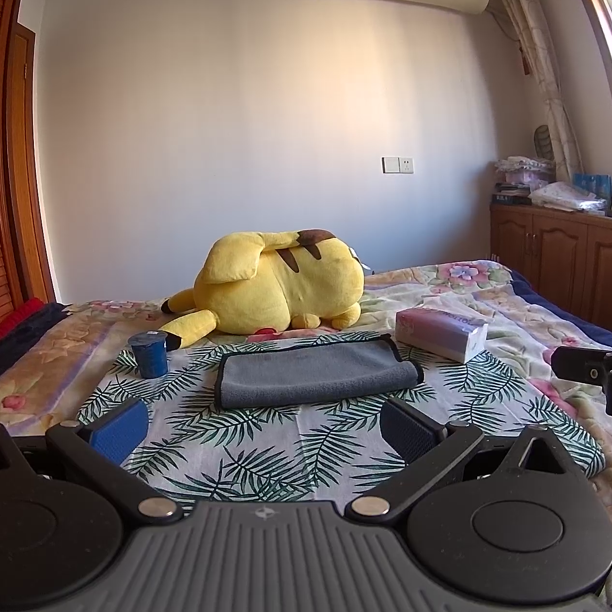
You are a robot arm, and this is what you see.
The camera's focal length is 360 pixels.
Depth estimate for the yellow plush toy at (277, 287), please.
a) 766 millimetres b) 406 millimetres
a) 766 millimetres
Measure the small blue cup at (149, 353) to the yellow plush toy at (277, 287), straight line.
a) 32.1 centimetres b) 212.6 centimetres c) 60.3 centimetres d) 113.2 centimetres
a) 32.1 centimetres
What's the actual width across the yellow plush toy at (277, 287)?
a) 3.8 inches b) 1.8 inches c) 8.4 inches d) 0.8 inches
c) 8.4 inches
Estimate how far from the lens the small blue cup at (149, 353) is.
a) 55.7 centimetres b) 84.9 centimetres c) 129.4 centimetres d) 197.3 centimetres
a) 55.7 centimetres
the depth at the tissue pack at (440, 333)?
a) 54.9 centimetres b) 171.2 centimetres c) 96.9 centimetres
a) 54.9 centimetres
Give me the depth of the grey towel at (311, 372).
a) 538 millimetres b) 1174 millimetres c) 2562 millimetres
a) 538 millimetres
